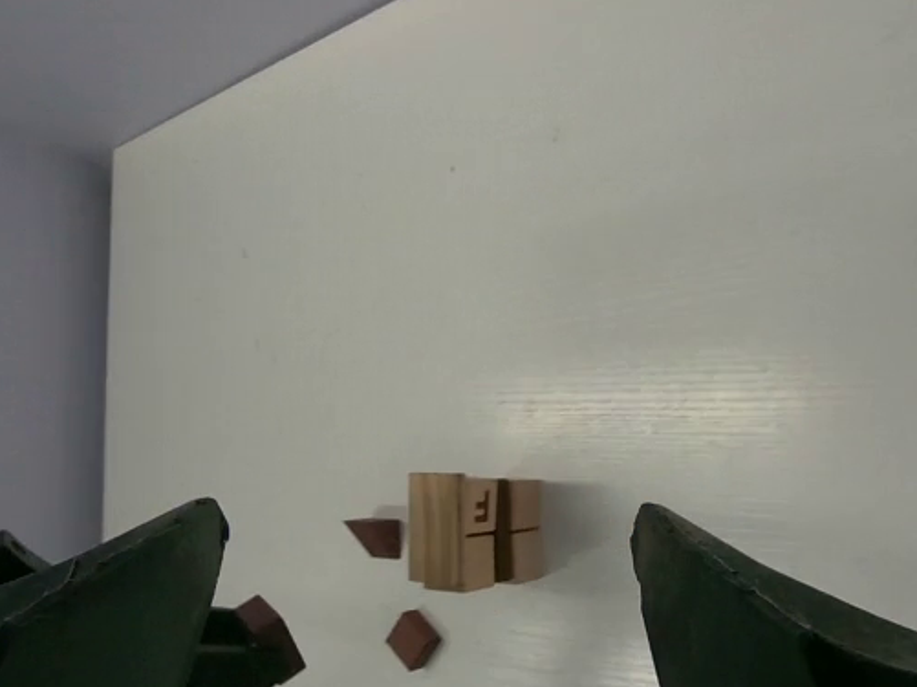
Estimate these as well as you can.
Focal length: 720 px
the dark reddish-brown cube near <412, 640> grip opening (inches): 1.2
